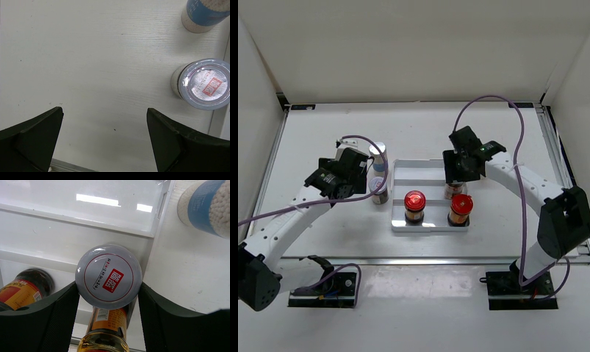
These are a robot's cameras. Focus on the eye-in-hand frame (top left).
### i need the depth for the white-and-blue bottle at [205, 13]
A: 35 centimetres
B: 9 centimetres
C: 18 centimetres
C

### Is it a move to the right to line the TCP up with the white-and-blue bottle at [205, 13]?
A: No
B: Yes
B

